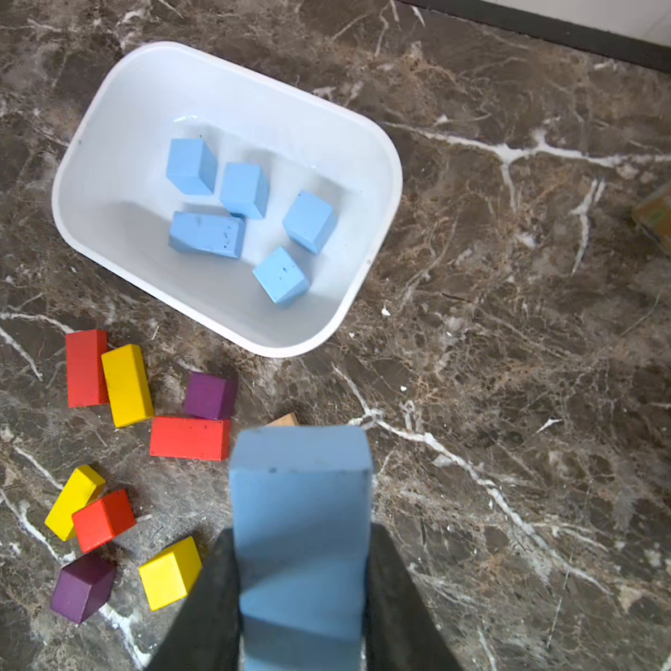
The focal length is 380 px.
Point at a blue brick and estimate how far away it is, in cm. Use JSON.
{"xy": [283, 280], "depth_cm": 28.2}
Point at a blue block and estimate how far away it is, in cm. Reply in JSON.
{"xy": [298, 469], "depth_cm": 7.3}
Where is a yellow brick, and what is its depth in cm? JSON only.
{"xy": [82, 490], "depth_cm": 30.8}
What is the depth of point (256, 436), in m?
0.084
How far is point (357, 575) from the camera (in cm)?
7.9
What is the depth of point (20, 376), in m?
0.346
